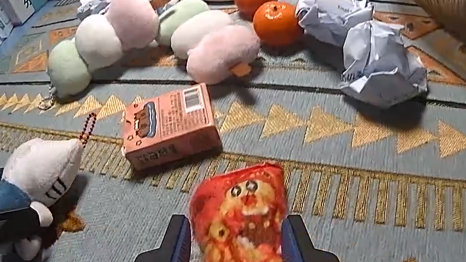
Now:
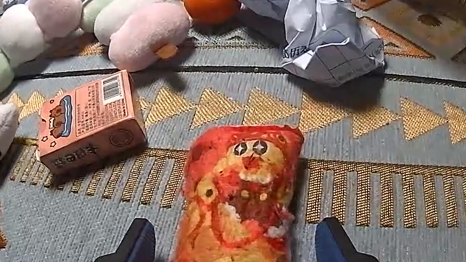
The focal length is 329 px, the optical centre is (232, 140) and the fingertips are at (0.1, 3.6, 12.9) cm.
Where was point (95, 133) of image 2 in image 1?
[178, 136]
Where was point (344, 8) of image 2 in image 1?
[394, 41]
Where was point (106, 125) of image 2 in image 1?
[189, 129]
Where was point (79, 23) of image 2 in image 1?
[155, 36]
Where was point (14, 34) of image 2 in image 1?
[92, 42]
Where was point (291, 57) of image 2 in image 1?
[348, 81]
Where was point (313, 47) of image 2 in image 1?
[367, 73]
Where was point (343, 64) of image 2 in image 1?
[391, 89]
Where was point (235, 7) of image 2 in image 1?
[299, 33]
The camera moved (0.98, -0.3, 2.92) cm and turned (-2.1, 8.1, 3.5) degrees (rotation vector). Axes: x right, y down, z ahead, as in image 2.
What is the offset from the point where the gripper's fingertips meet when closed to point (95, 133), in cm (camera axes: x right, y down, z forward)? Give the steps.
Same point in image 1: (178, 136)
Lens distortion: too large to triangulate
Estimated depth ≈ 14.7 cm
Right of the camera ≈ -6.5 cm
Down from the camera ≈ -0.3 cm
Offset = (right, down, depth) − fingertips = (-6.5, -0.3, 14.7) − (0.1, 3.6, 12.9) = (-6.6, -3.9, 1.8) cm
Between the fingers? no
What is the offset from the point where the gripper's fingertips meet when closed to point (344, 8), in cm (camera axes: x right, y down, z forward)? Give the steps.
Same point in image 1: (394, 41)
Lens distortion: too large to triangulate
Estimated depth ≈ 14.9 cm
Right of the camera ≈ 5.6 cm
Down from the camera ≈ -6.7 cm
Offset = (right, down, depth) − fingertips = (5.6, -6.7, 14.9) − (0.1, 3.6, 12.9) = (5.5, -10.3, 2.0) cm
Between the fingers? no
